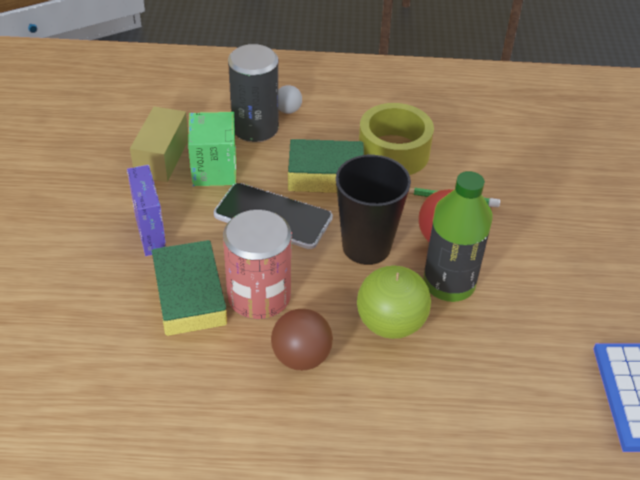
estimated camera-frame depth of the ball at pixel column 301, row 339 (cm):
90.6
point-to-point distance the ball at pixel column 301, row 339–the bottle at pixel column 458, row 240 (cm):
20.4
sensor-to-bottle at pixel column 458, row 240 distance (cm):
95.0
